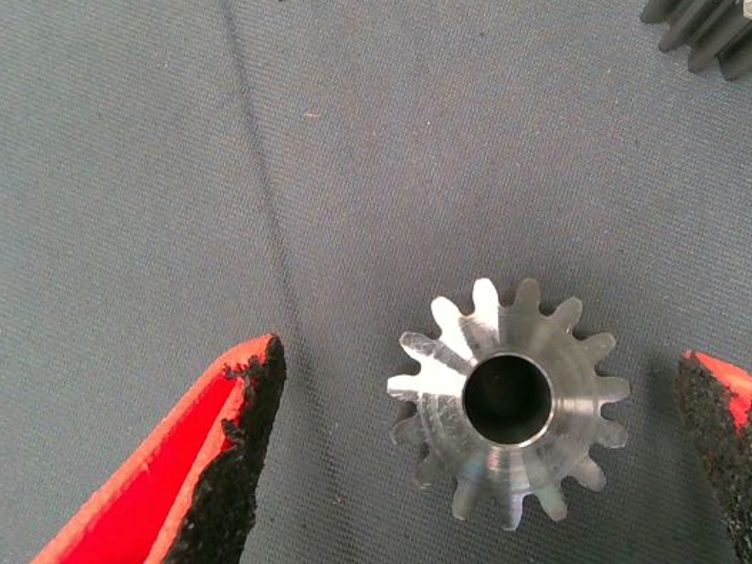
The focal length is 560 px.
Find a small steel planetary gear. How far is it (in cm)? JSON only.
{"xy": [508, 393], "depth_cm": 10.3}
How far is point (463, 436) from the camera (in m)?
0.091
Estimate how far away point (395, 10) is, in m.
0.131
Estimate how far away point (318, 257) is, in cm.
12.2
